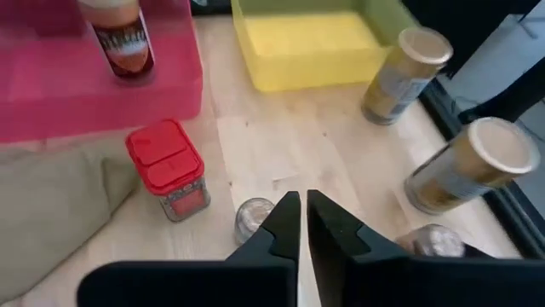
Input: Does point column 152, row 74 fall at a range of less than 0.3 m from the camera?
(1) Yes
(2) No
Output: 2
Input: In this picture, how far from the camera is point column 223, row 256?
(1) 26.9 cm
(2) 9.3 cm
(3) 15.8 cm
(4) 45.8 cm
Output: 1
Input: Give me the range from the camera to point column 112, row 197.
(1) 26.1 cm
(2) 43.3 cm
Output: 1
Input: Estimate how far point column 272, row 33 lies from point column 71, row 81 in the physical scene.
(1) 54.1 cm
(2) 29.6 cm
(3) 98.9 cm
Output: 2
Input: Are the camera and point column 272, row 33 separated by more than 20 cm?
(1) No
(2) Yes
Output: 2
